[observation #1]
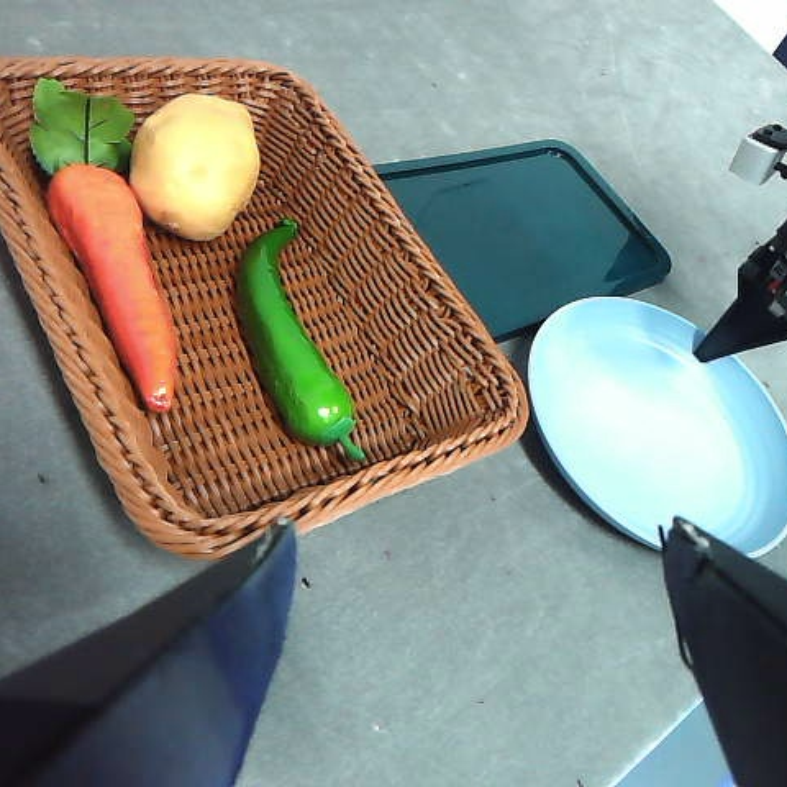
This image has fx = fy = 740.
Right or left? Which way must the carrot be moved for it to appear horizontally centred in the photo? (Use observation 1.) Right
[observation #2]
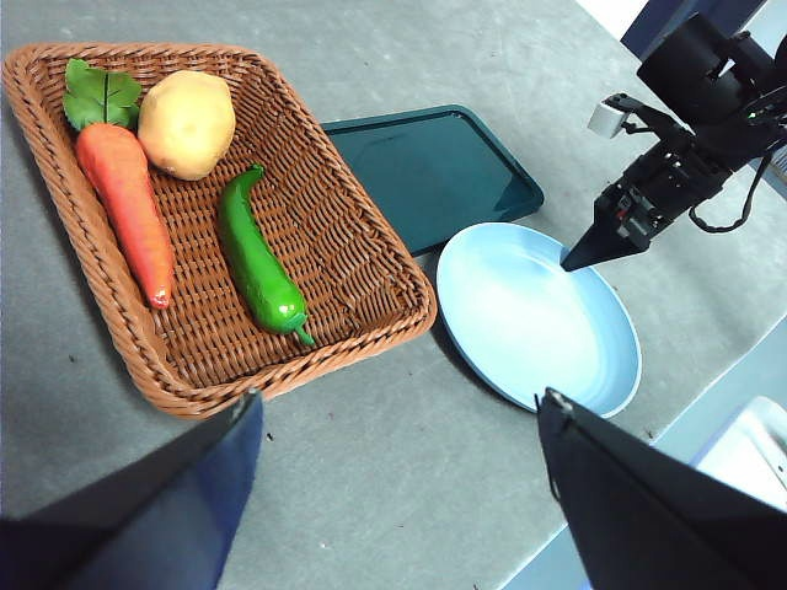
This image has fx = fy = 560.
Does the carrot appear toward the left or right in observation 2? Left
